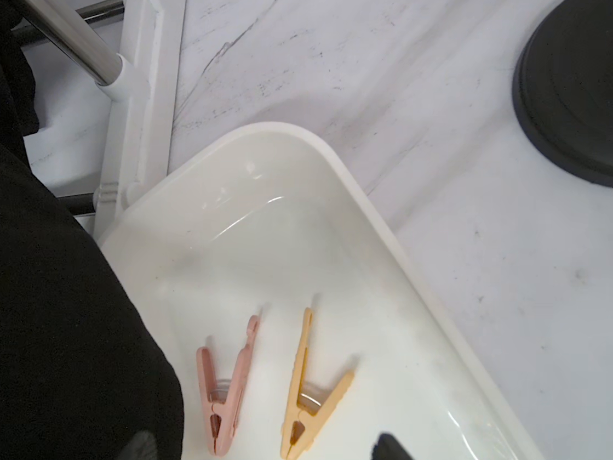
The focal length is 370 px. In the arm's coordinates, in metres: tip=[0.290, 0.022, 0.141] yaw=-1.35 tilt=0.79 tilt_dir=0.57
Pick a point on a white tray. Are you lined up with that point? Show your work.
White tray: at (339, 251)
Where the gripper would land, going straight down: (332, 405)
Gap right in the image ≈ 0.007 m
Gap up in the image ≈ 0.081 m
Image right, in the arm's axes = (cos(yaw), sin(yaw)) = (cos(-1.35), sin(-1.35)) = (0.219, -0.976)
Image up, in the arm's axes = (-sin(yaw), cos(yaw)) = (0.976, 0.219)
Move = gap right × image right + gap up × image up = 0.007 × (0.219, -0.976) + 0.081 × (0.976, 0.219) = (0.081, 0.011) m
New position = tip + move = (0.290, 0.022) + (0.081, 0.011) = (0.371, 0.033) m
Distance to move = √(0.081² + 0.011²) = 0.082 m
Lined up (within 0.02 m)? 0.082 ≥ 0.02, so no
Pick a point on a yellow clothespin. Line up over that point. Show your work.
Yellow clothespin: at (306, 393)
Where the gripper would land, going straight down: (332, 405)
Gap right in the image ≈ -0.016 m
Gap up in the image ≈ 0.005 m
Image right, in the arm's axes = (cos(yaw), sin(yaw)) = (cos(-1.35), sin(-1.35)) = (0.219, -0.976)
Image up, in the arm's axes = (-sin(yaw), cos(yaw)) = (0.976, 0.219)
Move = gap right × image right + gap up × image up = -0.016 × (0.219, -0.976) + 0.005 × (0.976, 0.219) = (0.001, 0.017) m
New position = tip + move = (0.290, 0.022) + (0.001, 0.017) = (0.291, 0.039) m
Distance to move = √(0.001² + 0.017²) = 0.017 m
Lined up before moving (within 0.02 m)? 0.017 < 0.02, so yes
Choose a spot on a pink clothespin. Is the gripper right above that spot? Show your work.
Pink clothespin: at (226, 415)
Where the gripper would land, going straight down: (332, 405)
Gap right in the image ≈ -0.063 m
Gap up in the image ≈ -0.008 m
Image right, in the arm's axes = (cos(yaw), sin(yaw)) = (cos(-1.35), sin(-1.35)) = (0.219, -0.976)
Image up, in the arm's axes = (-sin(yaw), cos(yaw)) = (0.976, 0.219)
Move = gap right × image right + gap up × image up = -0.063 × (0.219, -0.976) + (-0.008) × (0.976, 0.219) = (-0.022, 0.060) m
New position = tip + move = (0.290, 0.022) + (-0.022, 0.060) = (0.268, 0.082) m
Distance to move = √((-0.022)² + 0.060²) = 0.064 m
Lined up (within 0.02 m)? 0.064 ≥ 0.02, so no
